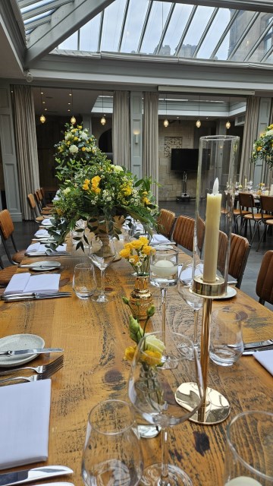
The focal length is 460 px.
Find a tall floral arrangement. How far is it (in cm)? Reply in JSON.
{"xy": [95, 188], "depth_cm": 151.1}
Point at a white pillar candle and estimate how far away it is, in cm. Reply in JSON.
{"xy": [211, 234], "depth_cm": 76.1}
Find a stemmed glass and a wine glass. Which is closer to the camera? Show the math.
Stemmed glass: at (164, 393), depth ≈ 69.8 cm
Wine glass: at (190, 295), depth ≈ 111.0 cm
Depths: 69.8 < 111.0
Closer: stemmed glass
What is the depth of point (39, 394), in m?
0.871
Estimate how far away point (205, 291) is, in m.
0.774
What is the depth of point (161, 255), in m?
1.176
